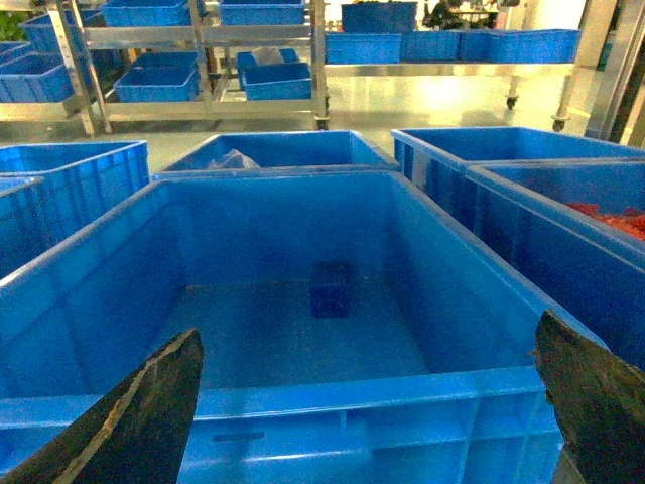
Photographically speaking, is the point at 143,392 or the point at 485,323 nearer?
the point at 143,392

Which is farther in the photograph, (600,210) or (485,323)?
(600,210)

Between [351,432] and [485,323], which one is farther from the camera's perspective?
[485,323]

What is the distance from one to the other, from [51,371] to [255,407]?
211mm

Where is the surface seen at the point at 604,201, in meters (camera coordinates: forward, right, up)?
(0.576, 0.389, 0.073)

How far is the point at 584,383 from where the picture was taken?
8.3 centimetres

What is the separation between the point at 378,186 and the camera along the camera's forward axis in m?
0.544

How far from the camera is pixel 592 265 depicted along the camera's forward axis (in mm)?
322

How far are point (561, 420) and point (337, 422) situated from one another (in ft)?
0.286

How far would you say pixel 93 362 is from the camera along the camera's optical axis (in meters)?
0.328

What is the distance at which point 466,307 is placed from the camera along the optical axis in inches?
11.77

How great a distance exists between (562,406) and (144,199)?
1.504 feet

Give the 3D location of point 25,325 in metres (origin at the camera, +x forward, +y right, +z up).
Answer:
(0.256, -0.191, -0.046)

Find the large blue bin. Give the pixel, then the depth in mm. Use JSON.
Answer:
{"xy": [302, 398], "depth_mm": 149}

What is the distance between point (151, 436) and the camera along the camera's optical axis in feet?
0.237

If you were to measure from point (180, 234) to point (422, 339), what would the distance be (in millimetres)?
343

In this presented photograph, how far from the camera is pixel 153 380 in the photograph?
7.9cm

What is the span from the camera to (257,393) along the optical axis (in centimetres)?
15.2
